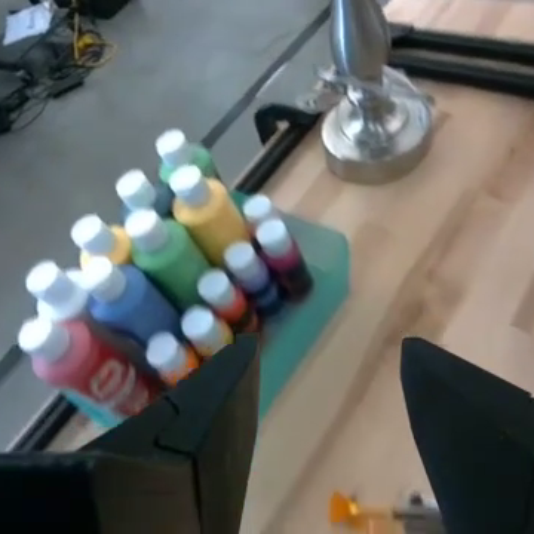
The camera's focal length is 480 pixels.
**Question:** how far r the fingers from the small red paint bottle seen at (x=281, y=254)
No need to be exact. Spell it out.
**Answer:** thirty-two centimetres

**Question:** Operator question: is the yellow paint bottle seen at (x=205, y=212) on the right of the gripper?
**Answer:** no

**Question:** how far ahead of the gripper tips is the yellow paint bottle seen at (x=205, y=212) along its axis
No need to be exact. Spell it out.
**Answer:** thirty centimetres

